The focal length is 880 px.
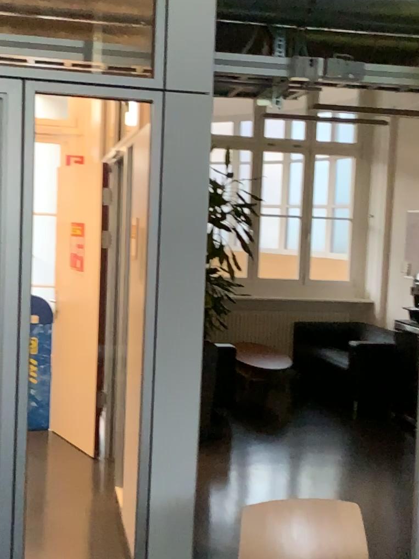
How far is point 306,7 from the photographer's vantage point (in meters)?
3.58

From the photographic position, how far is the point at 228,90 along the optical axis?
4380 millimetres

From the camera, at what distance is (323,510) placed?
277cm

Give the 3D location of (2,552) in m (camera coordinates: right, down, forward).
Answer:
(-0.74, 0.97, 3.12)

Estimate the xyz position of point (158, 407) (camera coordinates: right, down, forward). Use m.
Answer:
(-0.18, 0.46, 3.15)

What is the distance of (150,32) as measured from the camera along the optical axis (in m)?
3.28

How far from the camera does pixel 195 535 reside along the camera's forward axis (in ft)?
13.2

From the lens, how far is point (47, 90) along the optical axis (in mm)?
3053

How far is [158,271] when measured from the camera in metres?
3.14

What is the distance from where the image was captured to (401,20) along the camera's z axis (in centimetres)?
365

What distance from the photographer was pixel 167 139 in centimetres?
310
